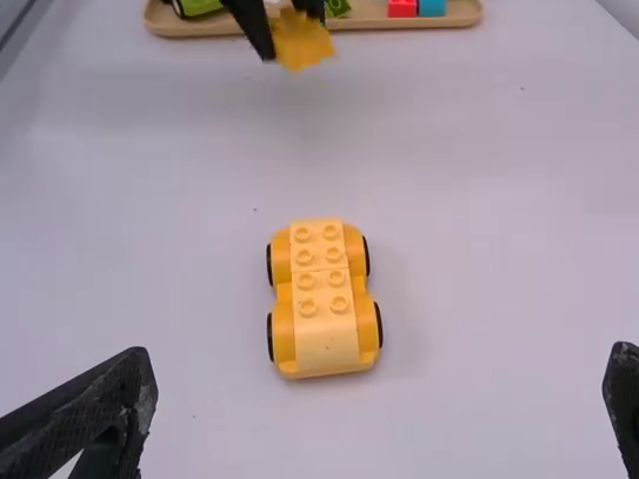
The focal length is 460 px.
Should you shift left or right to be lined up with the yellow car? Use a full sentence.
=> Horizontally, the yellow car is offset from the gripper to the left.
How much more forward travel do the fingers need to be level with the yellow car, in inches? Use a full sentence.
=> The approach-axis offset between the TCP and the yellow car is 4.5 in.
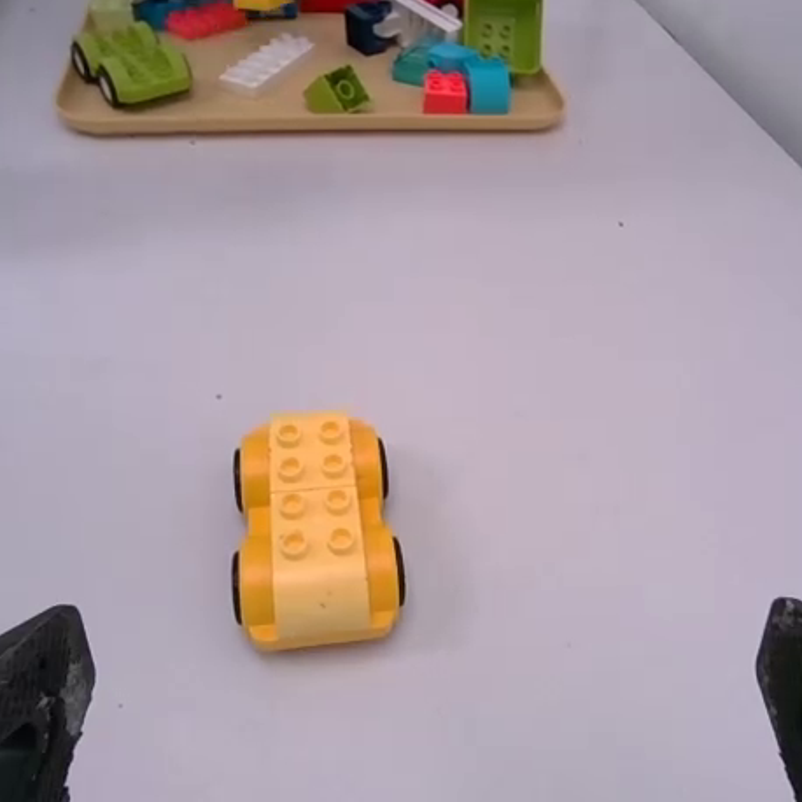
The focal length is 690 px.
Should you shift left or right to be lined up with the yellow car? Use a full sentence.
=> Horizontally, the yellow car is offset from the gripper to the left.
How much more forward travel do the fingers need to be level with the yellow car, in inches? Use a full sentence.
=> The approach-axis offset between the TCP and the yellow car is 4.3 in.
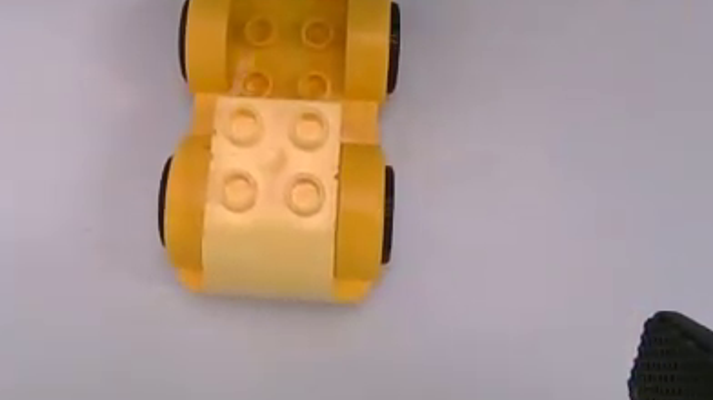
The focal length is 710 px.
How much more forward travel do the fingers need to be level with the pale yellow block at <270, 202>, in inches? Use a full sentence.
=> The approach-axis offset between the TCP and the pale yellow block at <270, 202> is 2.8 in.
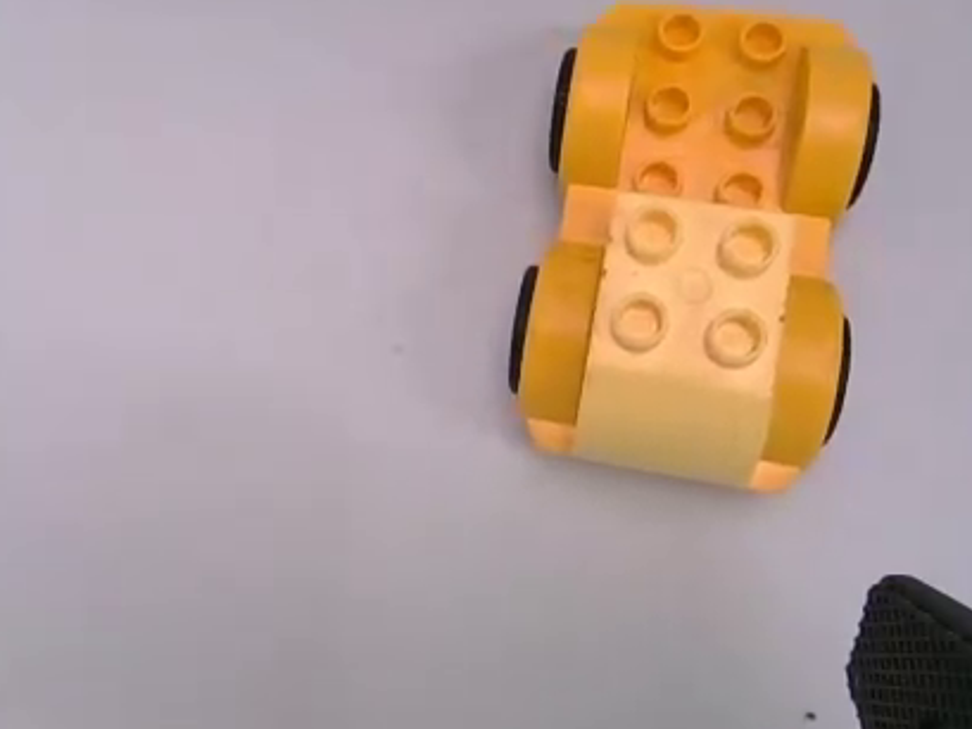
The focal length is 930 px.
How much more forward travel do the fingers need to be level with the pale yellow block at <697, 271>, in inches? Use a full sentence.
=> The approach-axis offset between the TCP and the pale yellow block at <697, 271> is 2.9 in.
